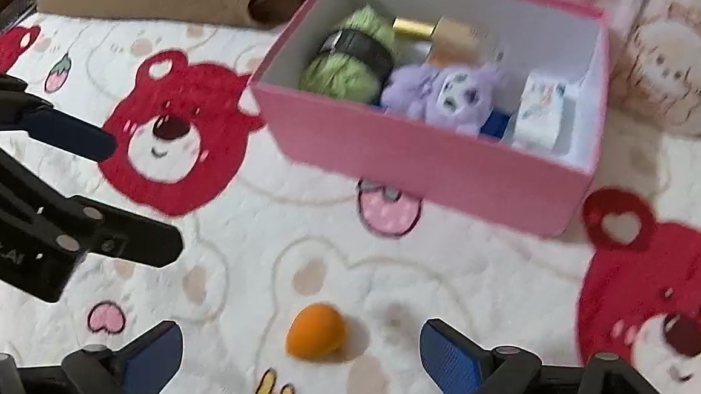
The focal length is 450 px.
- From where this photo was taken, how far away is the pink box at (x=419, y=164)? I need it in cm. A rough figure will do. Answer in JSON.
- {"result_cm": 35}
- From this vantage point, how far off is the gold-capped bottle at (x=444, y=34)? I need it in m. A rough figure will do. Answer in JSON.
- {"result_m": 0.40}
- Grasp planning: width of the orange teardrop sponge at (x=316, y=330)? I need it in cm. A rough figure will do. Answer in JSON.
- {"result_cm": 4}
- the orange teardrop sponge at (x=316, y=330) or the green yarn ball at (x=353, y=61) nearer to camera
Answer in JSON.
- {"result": "orange teardrop sponge"}
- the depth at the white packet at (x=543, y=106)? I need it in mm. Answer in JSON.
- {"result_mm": 385}
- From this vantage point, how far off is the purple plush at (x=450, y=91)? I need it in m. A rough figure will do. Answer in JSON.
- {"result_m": 0.38}
